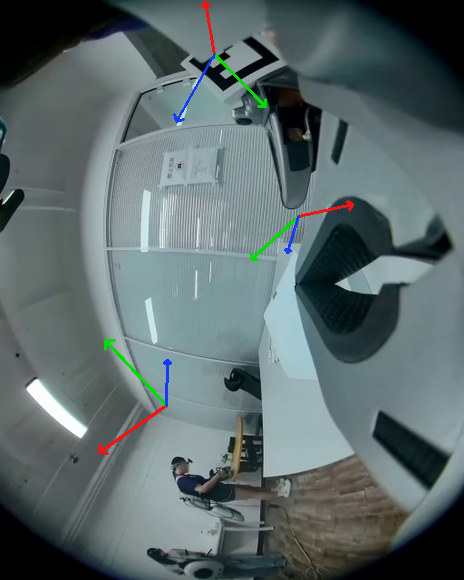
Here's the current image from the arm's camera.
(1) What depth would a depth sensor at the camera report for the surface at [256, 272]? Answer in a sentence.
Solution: The distance from the camera to the surface at [256, 272] comes out to 1037 mm.
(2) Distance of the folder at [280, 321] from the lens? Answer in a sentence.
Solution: The distance from the camera to the folder at [280, 321] comes out to 369 mm.
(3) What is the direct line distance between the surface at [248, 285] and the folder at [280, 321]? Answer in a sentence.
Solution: The real-world distance between the surface at [248, 285] and the folder at [280, 321] is approximately 716 mm.
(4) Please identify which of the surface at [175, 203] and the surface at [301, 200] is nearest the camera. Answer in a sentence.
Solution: Comparing the surface at [175, 203] and the surface at [301, 200], the smaller distance from the camera belongs to the surface at [301, 200].
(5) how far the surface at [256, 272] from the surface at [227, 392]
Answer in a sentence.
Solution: The distance of the surface at [256, 272] from the surface at [227, 392] is about 1575 mm.
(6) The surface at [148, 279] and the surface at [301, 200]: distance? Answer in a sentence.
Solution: The distance of the surface at [148, 279] from the surface at [301, 200] is about 1343 mm.
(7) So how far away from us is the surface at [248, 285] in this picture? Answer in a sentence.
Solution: The z-distance from the camera to the surface at [248, 285] is 1076 mm.
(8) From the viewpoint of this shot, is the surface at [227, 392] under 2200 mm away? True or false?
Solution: true
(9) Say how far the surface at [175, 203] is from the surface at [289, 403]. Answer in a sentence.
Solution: Taking depth into account, the surface at [175, 203] and the surface at [289, 403] are 1409 mm apart.
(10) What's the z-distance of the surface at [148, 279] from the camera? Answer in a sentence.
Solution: Looking through the camera, the surface at [148, 279] is about 1174 mm away.
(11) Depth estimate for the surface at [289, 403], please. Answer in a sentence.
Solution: From the viewpoint of this photo, the surface at [289, 403] is 407 mm away.
